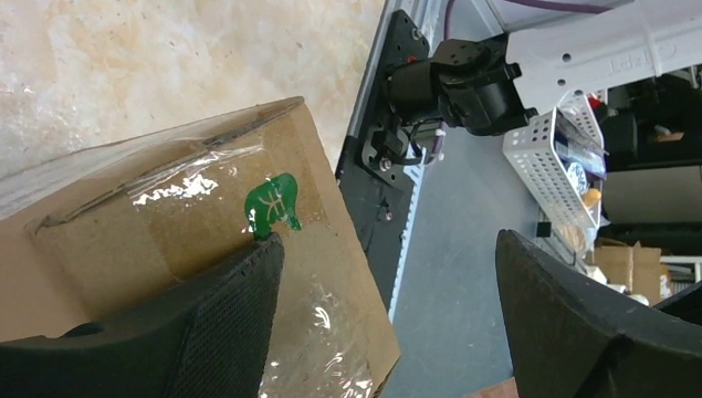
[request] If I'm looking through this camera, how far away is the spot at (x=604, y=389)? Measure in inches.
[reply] Roughly 2.9 in.
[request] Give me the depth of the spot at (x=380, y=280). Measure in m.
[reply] Roughly 0.485 m.
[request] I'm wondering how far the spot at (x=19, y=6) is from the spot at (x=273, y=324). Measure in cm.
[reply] Roughly 23.6 cm.
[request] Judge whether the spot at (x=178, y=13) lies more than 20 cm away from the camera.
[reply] Yes.
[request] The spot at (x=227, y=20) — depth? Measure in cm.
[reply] Roughly 36.2 cm.
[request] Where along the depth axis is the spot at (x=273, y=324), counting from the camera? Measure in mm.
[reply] Roughly 149 mm.
